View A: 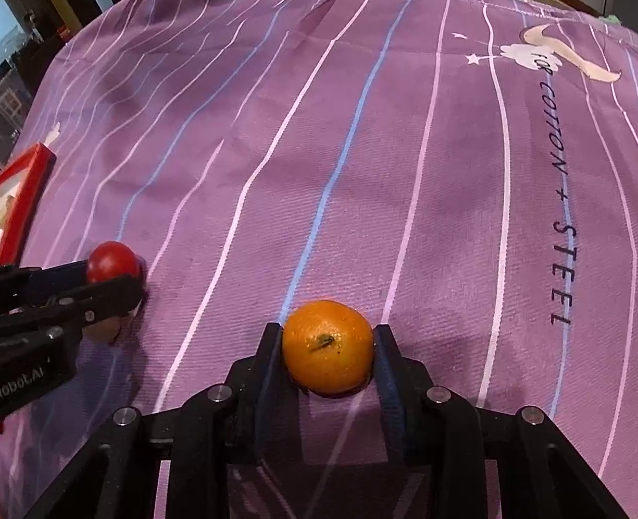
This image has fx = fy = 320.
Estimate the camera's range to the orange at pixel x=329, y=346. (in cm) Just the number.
10.7

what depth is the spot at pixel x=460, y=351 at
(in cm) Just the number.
11.5

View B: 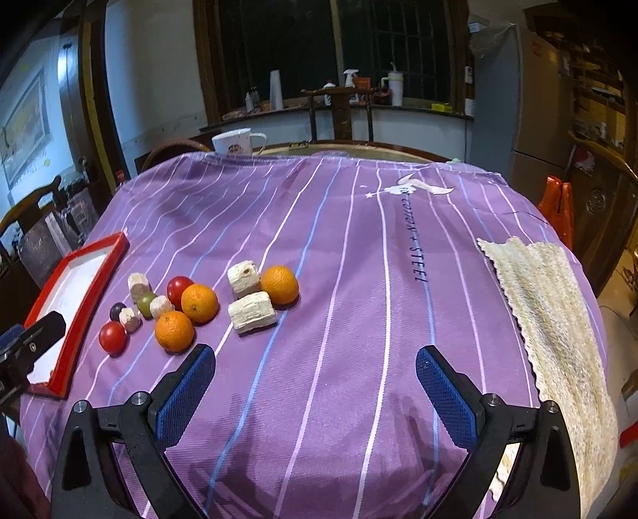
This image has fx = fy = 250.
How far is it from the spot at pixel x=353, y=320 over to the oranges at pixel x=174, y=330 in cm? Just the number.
14.9

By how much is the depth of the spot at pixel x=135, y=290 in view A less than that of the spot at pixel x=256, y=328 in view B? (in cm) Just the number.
5.7

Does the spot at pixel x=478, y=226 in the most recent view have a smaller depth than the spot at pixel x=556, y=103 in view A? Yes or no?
no

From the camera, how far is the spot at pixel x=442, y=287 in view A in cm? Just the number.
12.7

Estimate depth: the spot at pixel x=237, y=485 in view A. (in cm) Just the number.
11.1

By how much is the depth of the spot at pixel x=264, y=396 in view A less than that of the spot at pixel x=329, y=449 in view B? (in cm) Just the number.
4.0

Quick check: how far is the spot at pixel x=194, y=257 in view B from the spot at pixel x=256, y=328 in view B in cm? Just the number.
14.9

